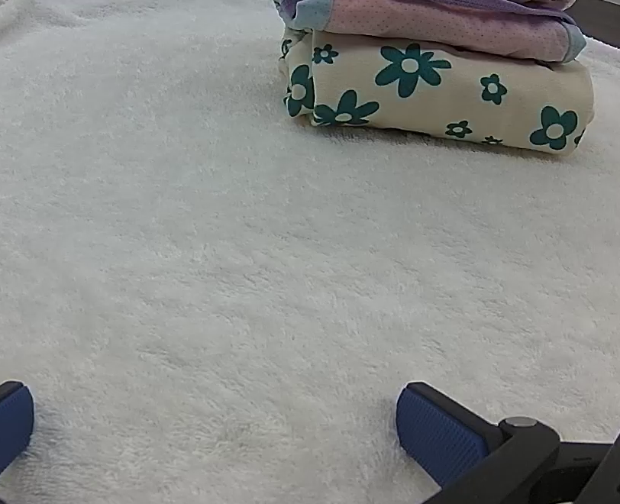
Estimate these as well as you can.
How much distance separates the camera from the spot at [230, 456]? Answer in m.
0.14 metres
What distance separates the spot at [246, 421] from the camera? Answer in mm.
150 millimetres
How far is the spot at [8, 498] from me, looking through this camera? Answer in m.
0.12 metres
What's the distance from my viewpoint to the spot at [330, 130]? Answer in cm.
30 centimetres
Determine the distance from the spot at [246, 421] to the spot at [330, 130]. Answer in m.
0.18 metres
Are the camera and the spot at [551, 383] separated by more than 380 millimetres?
no
